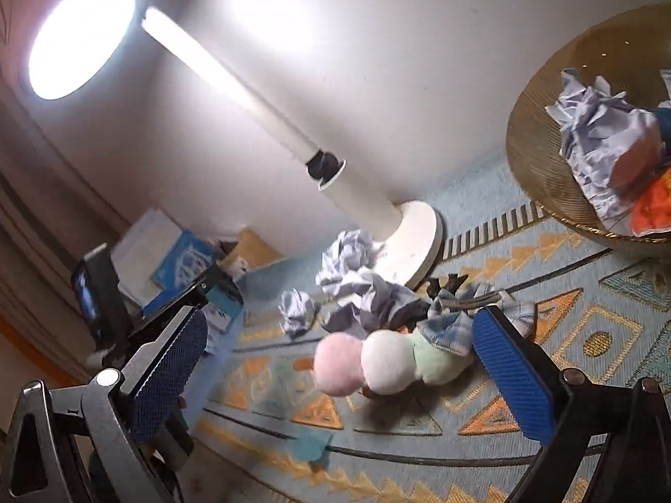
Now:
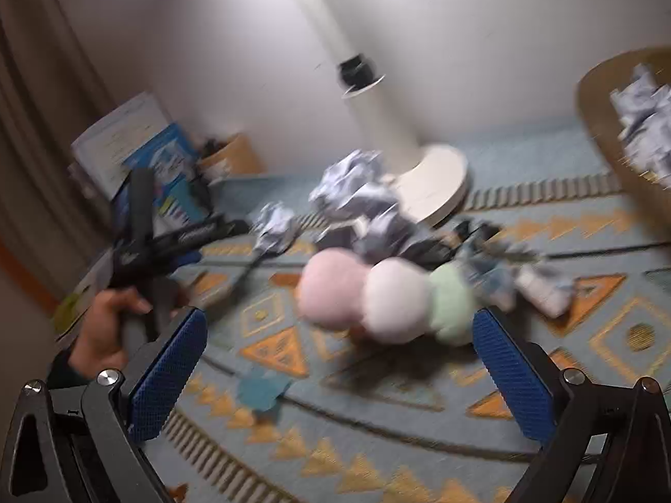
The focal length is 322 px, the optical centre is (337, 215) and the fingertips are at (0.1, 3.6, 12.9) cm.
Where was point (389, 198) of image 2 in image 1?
[367, 280]
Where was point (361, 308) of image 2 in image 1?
[362, 373]
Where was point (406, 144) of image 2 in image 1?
[384, 211]
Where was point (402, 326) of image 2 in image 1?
[393, 381]
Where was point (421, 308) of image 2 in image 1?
[405, 364]
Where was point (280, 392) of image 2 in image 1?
[325, 444]
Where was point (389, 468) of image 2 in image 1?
[409, 485]
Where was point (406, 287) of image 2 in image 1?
[390, 351]
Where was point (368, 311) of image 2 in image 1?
[366, 375]
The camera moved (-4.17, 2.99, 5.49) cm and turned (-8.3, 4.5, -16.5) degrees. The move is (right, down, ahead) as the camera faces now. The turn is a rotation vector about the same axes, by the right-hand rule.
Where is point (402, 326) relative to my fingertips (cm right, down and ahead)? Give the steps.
Match in image 1: (393, 381)
Lens distortion: large, but it has little effect on this depth
Corrected for the turn = (393, 381) rotated by (8.3, -4.5, 16.5) degrees = (325, 330)
Disparity in x = 325 - 402 = -77 px
Pixels from centre = 325 - 337 = -12 px
Depth = (focal length × move right - pixels from centre × move ahead) / disparity = (322 × (-4.17) - (-12) × 5.49) / (-77) = (-1342.74 - (-65.88)) / (-77) = -1276.86 / (-77) = 16.6 cm
Right of the camera ≈ 3.5 cm
Down from the camera ≈ 6.0 cm
From the fingertips = (right, down, depth) - fingertips = (3.5, 6.0, 16.6) - (0.1, 3.6, 12.9) = (3.4, 2.4, 3.7) cm
Between the fingers? no
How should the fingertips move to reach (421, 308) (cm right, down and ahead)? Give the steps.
Match in image 1: (405, 364)
Lens distortion: large, but it has little effect on this depth
Corrected for the turn = (405, 364) rotated by (8.3, -4.5, 16.5) degrees = (341, 319)
Disparity in x = 341 - 421 = -80 px
Pixels from centre = 341 - 337 = 4 px
Depth = (focal length × move right - pixels from centre × move ahead) / disparity = (322 × (-4.17) - 4 × 5.49) / (-80) = (-1342.74 - 21.96) / (-80) = -1364.7 / (-80) = 17.1 cm
Right of the camera ≈ 4.7 cm
Down from the camera ≈ 5.2 cm
From the fingertips = (right, down, depth) - fingertips = (4.7, 5.2, 17.1) - (0.1, 3.6, 12.9) = (4.6, 1.6, 4.2) cm
Between the fingers? no
